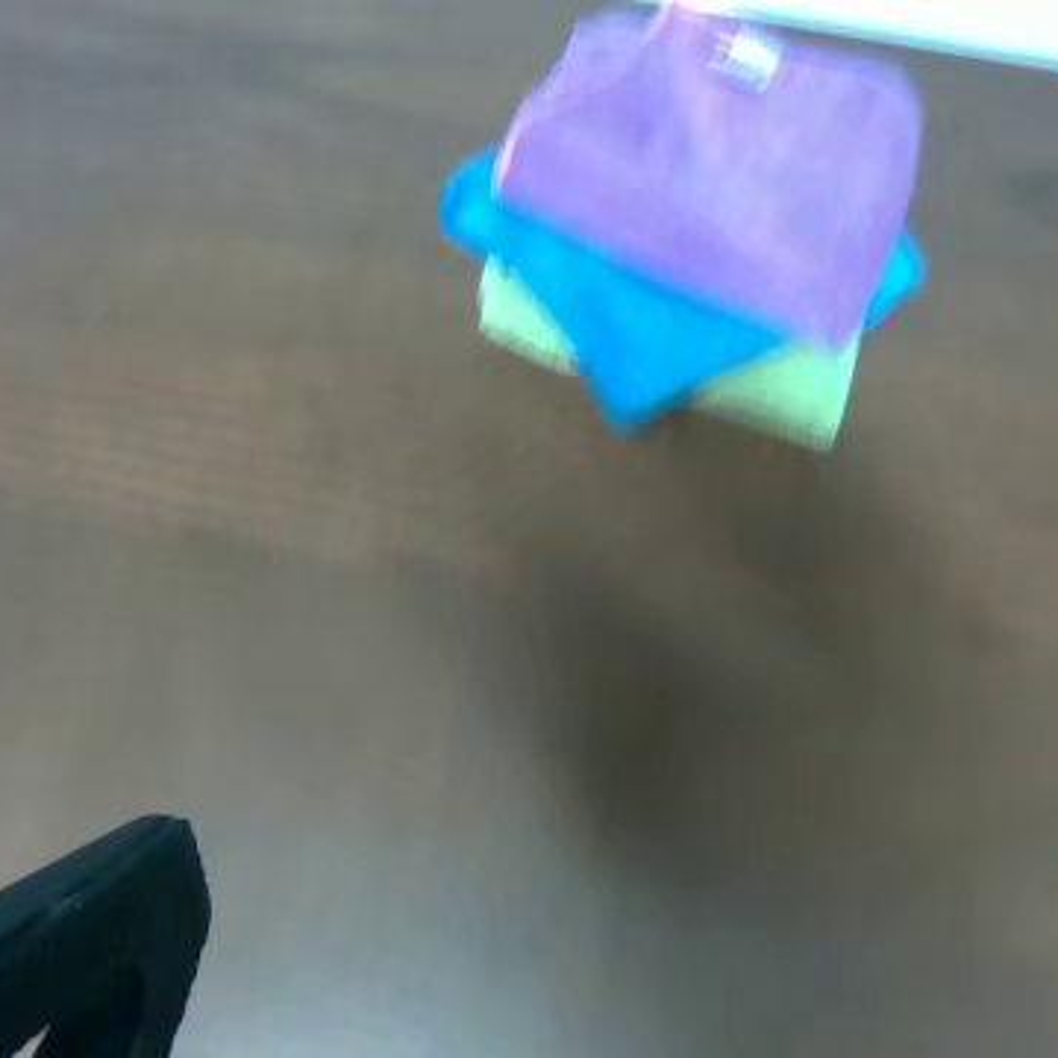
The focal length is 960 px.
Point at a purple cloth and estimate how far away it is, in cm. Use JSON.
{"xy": [715, 142], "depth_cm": 36.6}
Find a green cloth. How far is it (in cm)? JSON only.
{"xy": [780, 395], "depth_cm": 38.1}
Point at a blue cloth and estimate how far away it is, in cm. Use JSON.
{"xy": [656, 339], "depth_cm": 34.8}
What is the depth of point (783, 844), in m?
0.329
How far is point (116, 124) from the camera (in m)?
0.446
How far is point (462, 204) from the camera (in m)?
0.365
